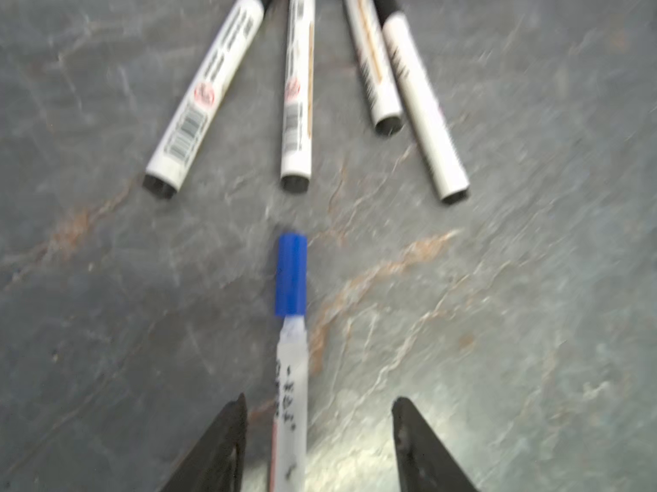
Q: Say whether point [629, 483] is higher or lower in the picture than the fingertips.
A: lower
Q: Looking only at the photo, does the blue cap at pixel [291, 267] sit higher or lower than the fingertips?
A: higher
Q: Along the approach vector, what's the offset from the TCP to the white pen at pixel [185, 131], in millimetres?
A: 72 millimetres
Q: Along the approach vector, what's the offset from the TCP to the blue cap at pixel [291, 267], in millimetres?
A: 50 millimetres
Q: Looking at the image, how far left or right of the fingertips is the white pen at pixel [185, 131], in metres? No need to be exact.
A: 0.05 metres to the left
